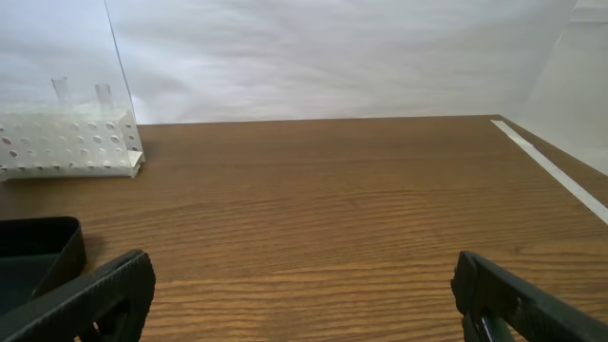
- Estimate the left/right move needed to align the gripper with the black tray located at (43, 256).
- Left 27.4 centimeters
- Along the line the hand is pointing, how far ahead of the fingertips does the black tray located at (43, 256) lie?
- 12.9 centimeters
